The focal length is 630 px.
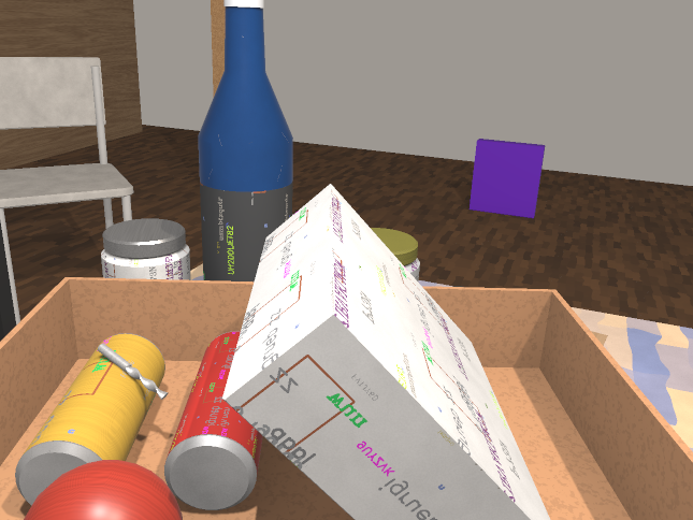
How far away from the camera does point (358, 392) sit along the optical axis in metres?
0.27

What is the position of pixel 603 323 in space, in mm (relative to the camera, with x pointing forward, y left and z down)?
(640, -259, 64)

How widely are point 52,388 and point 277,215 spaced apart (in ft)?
0.71

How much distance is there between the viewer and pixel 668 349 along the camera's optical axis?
594 mm

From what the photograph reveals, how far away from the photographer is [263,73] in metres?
0.49

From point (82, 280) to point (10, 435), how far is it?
13.3 cm

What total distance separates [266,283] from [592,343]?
236 millimetres

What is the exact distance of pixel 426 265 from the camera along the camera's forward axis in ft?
9.22

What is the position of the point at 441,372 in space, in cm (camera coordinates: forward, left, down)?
(33.9, -5.1, 6.0)

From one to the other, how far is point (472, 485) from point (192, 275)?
0.49m

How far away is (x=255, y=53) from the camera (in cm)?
47.5

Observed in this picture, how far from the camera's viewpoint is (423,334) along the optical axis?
367 millimetres

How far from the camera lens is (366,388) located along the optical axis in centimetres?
26.6

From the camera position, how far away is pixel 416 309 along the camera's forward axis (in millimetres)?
398

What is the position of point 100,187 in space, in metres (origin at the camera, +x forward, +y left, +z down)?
(2.092, 0.817, -0.241)

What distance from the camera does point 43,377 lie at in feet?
1.52

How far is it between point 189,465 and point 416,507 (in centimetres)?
13.9

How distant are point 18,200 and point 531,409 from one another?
1880mm
